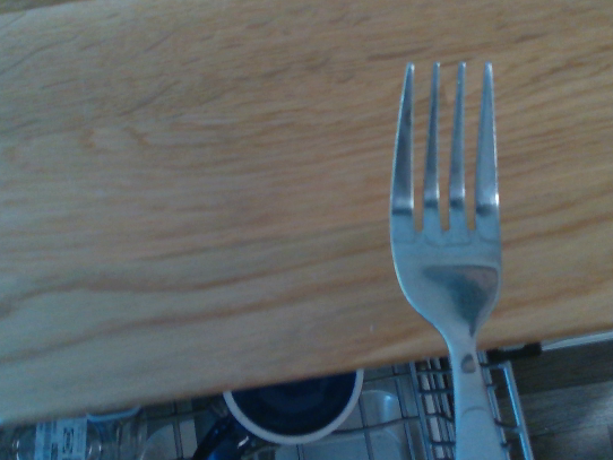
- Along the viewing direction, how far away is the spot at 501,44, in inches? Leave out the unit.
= 9.7
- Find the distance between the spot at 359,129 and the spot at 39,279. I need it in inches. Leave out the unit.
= 4.8
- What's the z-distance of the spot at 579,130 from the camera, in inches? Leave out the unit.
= 9.4
